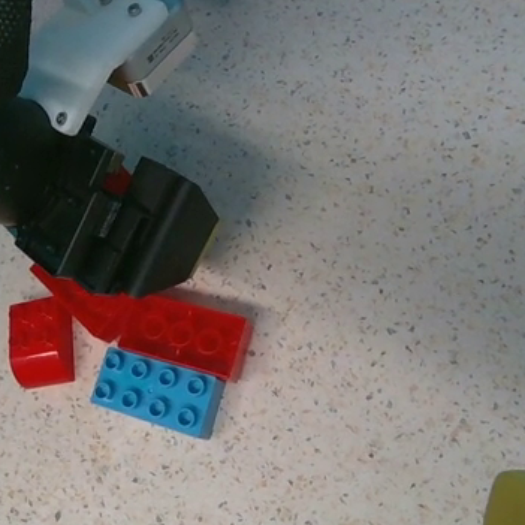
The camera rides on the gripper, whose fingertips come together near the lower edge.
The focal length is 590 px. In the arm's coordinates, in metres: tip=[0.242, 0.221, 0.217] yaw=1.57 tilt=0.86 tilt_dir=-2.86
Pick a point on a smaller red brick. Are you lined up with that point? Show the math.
Smaller red brick: at (41, 344)
Spot straight below the gripper: (325, 500)
Gap right in the picture ≈ -0.148 m
Gap up in the picture ≈ 0.084 m
Picture right, in the arm's axes = (cos(yaw), sin(yaw)) = (cos(1.57), sin(1.57)) = (0.001, 1.000)
Picture up, in the arm's axes = (-sin(yaw), cos(yaw)) = (-1.000, 0.001)
Move = gap right · picture right + gap up · picture up = -0.148 · (0.001, 1.000) + 0.084 · (-1.000, 0.001) = (-0.084, -0.148) m
Target = tip + move = (0.242, 0.221) + (-0.084, -0.148) = (0.158, 0.073) m
Length of the move = √((-0.084)² + (-0.148)²) = 0.170 m
Lined up (within 0.02 m)? 0.170 ≥ 0.02, so no
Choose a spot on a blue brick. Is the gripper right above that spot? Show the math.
Blue brick: at (159, 391)
Spot straight below the gripper: (325, 500)
Gap right in the picture ≈ -0.078 m
Gap up in the picture ≈ 0.054 m
Picture right, in the arm's axes = (cos(yaw), sin(yaw)) = (cos(1.57), sin(1.57)) = (0.001, 1.000)
Picture up, in the arm's axes = (-sin(yaw), cos(yaw)) = (-1.000, 0.001)
Move = gap right · picture right + gap up · picture up = -0.078 · (0.001, 1.000) + 0.054 · (-1.000, 0.001) = (-0.054, -0.078) m
Target = tip + move = (0.242, 0.221) + (-0.054, -0.078) = (0.188, 0.143) m
Length of the move = √((-0.054)² + (-0.078)²) = 0.095 m
Lined up (within 0.02 m)? 0.095 ≥ 0.02, so no
